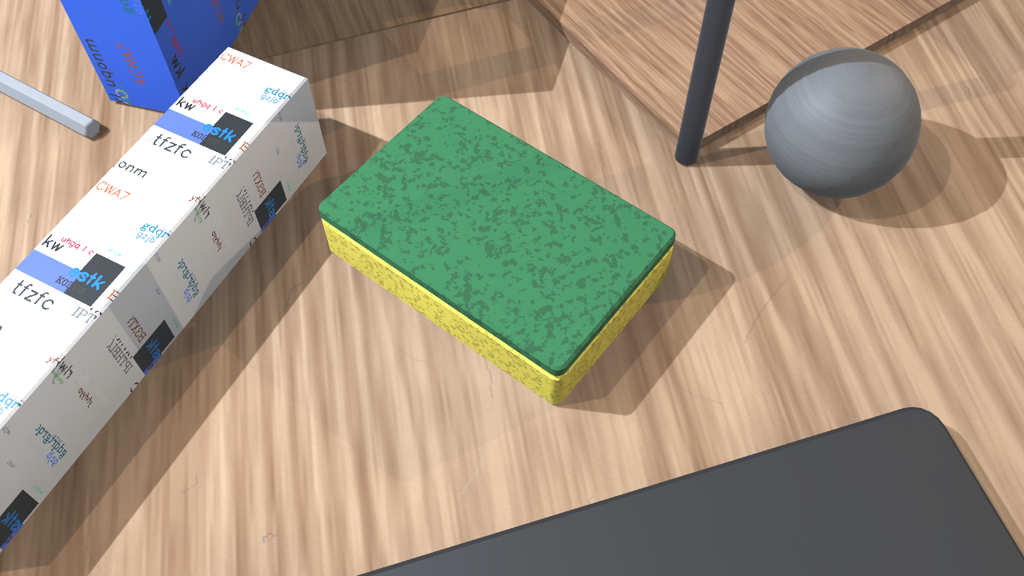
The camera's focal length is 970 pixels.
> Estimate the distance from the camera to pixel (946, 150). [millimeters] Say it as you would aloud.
four hundred millimetres
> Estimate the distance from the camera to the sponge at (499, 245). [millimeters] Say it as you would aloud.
three hundred forty-one millimetres
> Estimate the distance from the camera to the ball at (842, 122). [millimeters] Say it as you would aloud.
three hundred forty-four millimetres
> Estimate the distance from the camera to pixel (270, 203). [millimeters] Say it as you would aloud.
three hundred seventy-five millimetres
